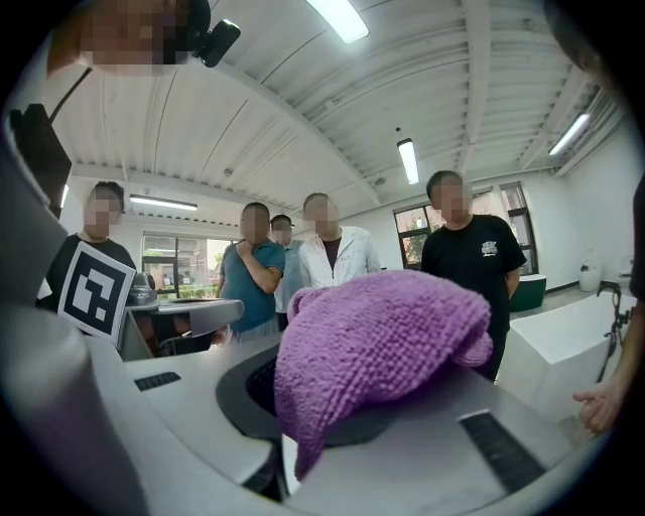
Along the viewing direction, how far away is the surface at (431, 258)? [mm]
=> around 672 millimetres
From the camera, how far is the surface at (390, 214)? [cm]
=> around 339.4 centimetres
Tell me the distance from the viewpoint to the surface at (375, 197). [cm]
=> around 291.0 centimetres
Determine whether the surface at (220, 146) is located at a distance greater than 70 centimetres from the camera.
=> yes
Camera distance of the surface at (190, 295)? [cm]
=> around 328.8 centimetres
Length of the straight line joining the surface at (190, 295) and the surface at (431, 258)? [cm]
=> around 488.8 centimetres
